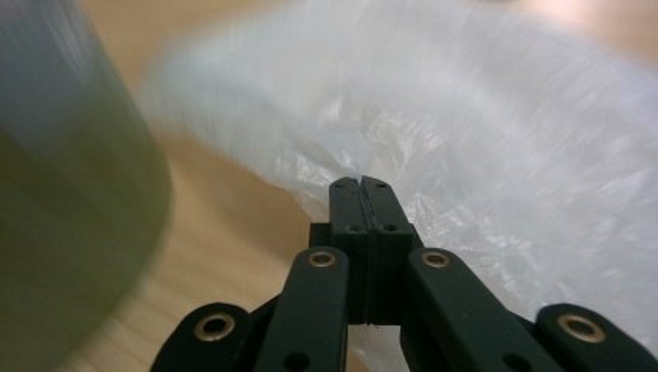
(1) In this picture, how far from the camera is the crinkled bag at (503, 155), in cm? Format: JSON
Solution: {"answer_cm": 16}
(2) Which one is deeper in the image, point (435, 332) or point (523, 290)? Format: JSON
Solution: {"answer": "point (523, 290)"}
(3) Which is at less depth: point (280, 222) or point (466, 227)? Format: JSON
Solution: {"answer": "point (466, 227)"}
